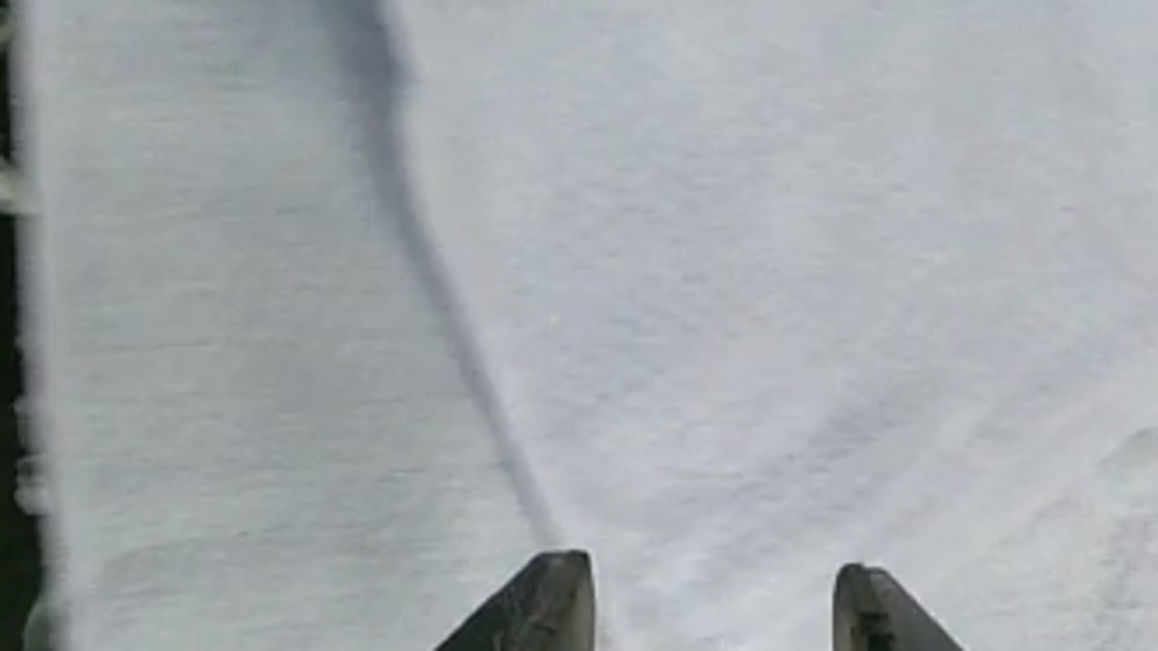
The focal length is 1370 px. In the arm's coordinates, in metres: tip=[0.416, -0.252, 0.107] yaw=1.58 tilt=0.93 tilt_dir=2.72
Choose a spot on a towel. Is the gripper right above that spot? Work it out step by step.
Towel: pixel (711, 103)
Where the gripper would land: (443, 514)
Offset right in the image ≈ 0.050 m
Offset up in the image ≈ 0.075 m
Image right, in the arm's axes = (cos(yaw), sin(yaw)) = (cos(1.58), sin(1.58)) = (-0.009, 1.000)
Image up, in the arm's axes = (-sin(yaw), cos(yaw)) = (-1.000, -0.009)
Move = offset right × image right + offset up × image up = 0.050 × (-0.009, 1.000) + 0.075 × (-1.000, -0.009) = (-0.075, 0.049) m
New position = tip + move = (0.416, -0.252) + (-0.075, 0.049) = (0.341, -0.203) m
Length of the move = √((-0.075)² + 0.049²) = 0.090 m
Lined up (within 0.02 m)? 0.090 ≥ 0.02, so no
